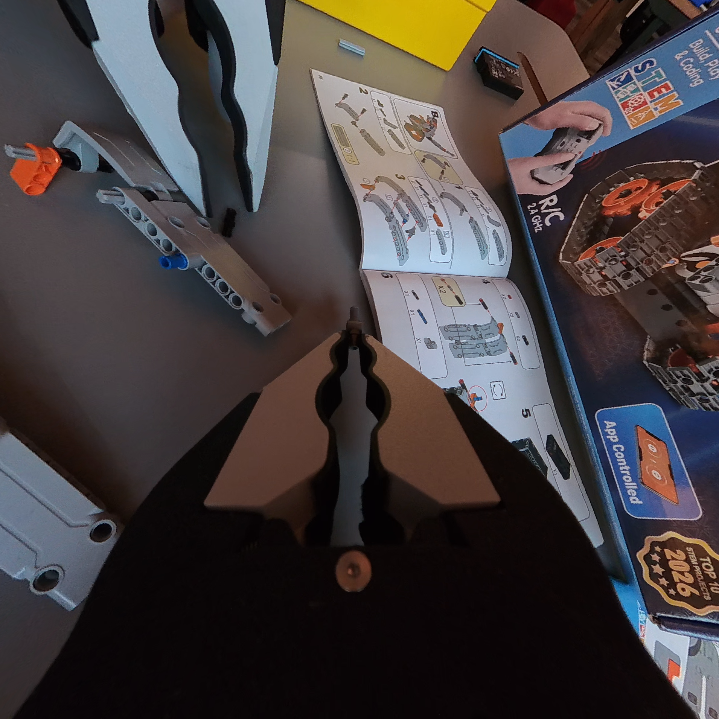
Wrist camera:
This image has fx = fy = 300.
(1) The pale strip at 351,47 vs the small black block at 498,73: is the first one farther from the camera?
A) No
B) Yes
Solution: A
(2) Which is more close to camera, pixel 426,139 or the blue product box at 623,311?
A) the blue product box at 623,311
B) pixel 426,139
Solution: A
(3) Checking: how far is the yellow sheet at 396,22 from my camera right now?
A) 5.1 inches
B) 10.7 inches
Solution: B
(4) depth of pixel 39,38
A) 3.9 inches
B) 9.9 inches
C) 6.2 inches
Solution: C
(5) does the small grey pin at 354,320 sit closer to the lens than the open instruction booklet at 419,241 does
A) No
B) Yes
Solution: B
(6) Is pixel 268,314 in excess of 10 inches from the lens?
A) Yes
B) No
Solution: B
